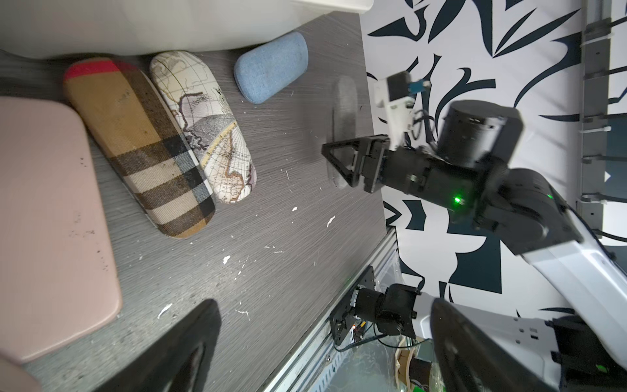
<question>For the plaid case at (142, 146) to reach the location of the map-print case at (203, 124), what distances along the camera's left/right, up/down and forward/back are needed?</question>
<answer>1.1 inches right, 1.1 inches up, 1.7 inches forward.</answer>
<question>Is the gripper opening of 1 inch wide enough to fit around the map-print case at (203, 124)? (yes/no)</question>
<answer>No.</answer>
